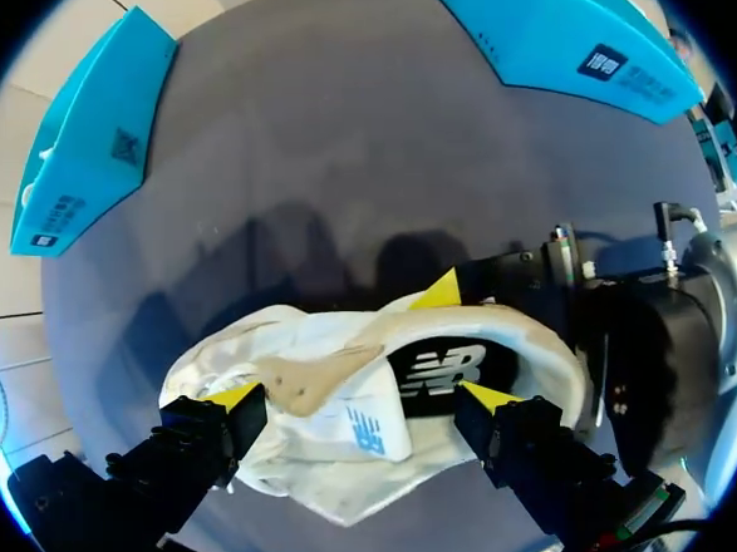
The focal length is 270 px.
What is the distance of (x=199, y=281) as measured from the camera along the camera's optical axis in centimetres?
20.6

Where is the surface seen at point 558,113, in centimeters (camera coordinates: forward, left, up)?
(18.3, -19.7, 17.0)

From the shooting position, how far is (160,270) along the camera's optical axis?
0.692ft

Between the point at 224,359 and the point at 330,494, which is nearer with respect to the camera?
the point at 330,494

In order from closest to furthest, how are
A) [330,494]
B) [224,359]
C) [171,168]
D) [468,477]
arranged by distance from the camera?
[330,494], [224,359], [468,477], [171,168]

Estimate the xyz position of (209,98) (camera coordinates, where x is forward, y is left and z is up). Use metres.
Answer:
(0.212, 0.179, 0.206)

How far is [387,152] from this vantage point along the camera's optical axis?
196 millimetres

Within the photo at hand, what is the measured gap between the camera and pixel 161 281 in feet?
0.69

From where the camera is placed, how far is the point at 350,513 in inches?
3.32

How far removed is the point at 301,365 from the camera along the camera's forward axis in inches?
4.25

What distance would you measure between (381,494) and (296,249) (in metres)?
0.17

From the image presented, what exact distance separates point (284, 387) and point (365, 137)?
0.19 metres

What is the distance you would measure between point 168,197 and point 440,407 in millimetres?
309

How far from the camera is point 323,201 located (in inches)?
7.81

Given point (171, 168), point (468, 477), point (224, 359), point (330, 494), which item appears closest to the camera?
point (330, 494)

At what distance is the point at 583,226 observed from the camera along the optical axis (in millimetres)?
181

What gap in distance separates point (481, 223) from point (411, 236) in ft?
0.19

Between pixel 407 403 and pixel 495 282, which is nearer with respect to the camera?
pixel 495 282

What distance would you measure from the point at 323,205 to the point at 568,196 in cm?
21.7

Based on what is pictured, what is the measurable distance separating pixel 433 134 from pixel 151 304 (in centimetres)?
32.0

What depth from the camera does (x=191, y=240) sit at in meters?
0.21

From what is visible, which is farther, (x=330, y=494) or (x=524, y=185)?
(x=524, y=185)

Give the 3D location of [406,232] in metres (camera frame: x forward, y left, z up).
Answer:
(0.193, -0.028, 0.032)
